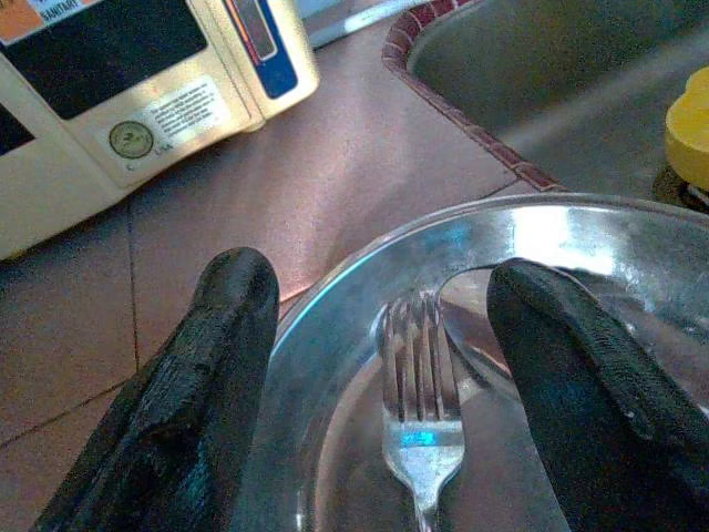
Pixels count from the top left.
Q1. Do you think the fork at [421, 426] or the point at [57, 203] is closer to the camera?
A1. the fork at [421, 426]

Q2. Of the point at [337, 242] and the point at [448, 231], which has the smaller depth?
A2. the point at [448, 231]

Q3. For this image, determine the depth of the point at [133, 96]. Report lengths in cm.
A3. 20.0 centimeters

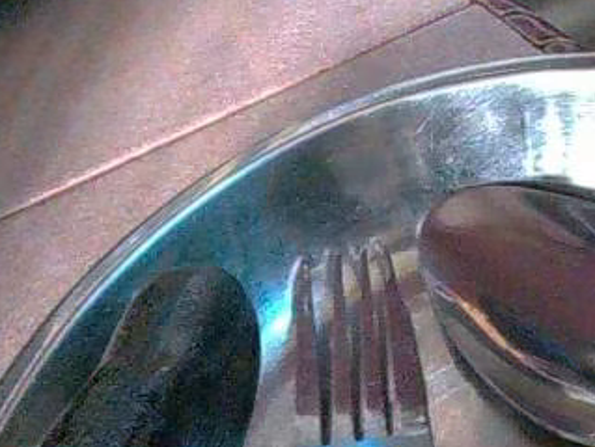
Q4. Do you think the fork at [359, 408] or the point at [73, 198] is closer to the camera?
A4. the fork at [359, 408]

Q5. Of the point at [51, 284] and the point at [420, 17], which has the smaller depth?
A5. the point at [51, 284]

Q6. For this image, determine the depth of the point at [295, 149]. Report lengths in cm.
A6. 14.4 centimeters

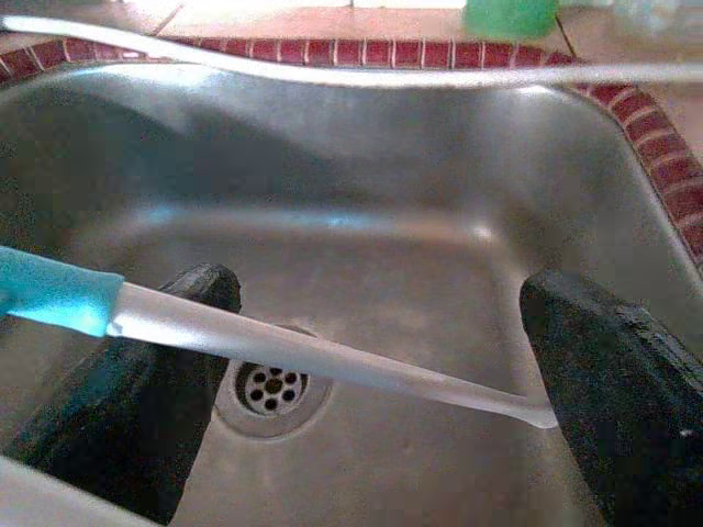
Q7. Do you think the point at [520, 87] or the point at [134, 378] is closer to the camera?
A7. the point at [134, 378]

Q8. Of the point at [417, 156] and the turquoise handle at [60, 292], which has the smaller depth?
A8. the turquoise handle at [60, 292]

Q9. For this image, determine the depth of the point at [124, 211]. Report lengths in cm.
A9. 37.1 centimeters

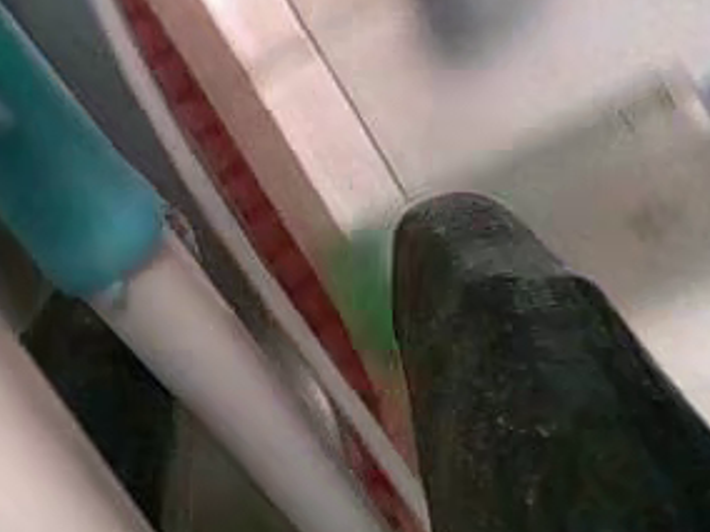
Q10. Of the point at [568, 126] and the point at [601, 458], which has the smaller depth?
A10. the point at [601, 458]

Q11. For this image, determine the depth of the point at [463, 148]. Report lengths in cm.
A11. 48.6 centimeters

